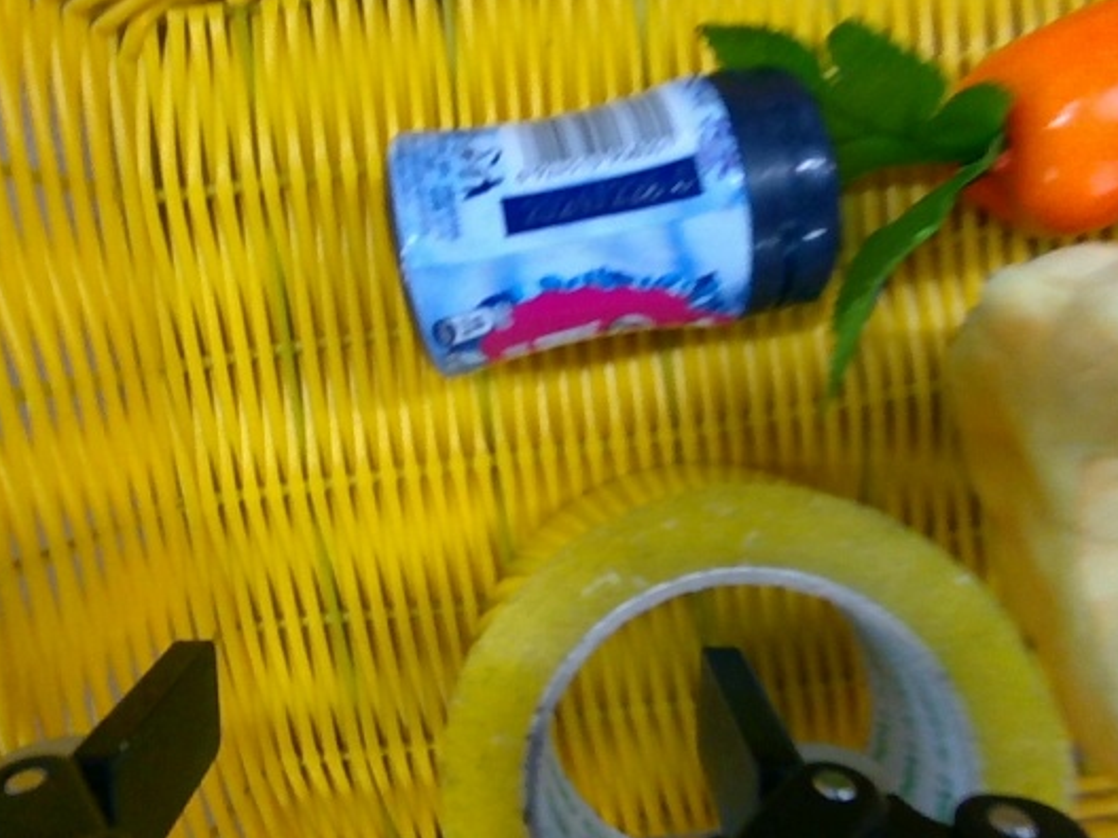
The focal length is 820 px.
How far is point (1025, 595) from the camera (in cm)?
17.5
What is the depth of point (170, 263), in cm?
18.6
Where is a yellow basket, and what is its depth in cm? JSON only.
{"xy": [155, 417], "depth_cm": 18.7}
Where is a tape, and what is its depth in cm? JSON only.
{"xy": [964, 712], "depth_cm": 14.5}
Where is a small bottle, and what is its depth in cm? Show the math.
Position in the image: (676, 204)
Opposite edges: (401, 261), (837, 173)
Size in pixels = √((837 − 401)² + (261 − 173)²) = 445 px
Physical size ≈ 7.7 cm
Distance from the camera = focal length × physical size ÷ size in pixels = 820 × 7.7 ÷ 445 = 14.2 cm
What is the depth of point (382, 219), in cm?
18.3
